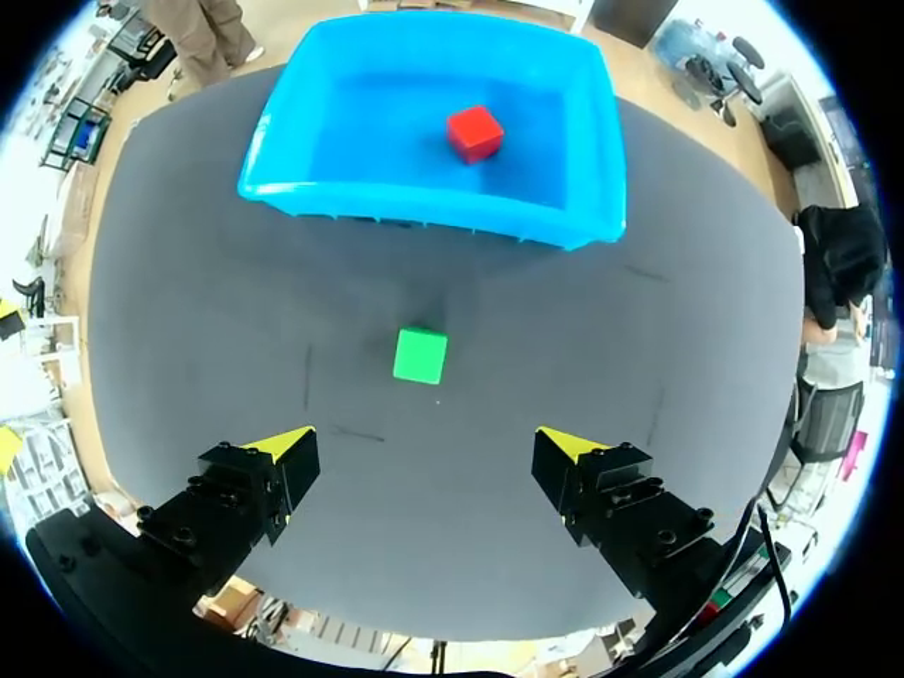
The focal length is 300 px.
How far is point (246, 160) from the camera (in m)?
0.136
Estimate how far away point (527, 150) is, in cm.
19.5
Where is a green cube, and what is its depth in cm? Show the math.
Location: (420, 355)
Endpoints: (394, 350), (445, 361)
Span in the image = sqrt((445 - 394)^2 + (361 - 350)^2) = 52 px
Physical span: about 3.2 cm
Depth = focal length * physical span / span in the image = 300 * 3.2 / 52 = 18.5 cm
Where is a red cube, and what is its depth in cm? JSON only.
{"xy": [476, 134], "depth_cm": 16.7}
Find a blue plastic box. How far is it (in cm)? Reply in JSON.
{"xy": [425, 115], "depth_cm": 19.6}
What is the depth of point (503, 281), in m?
0.206
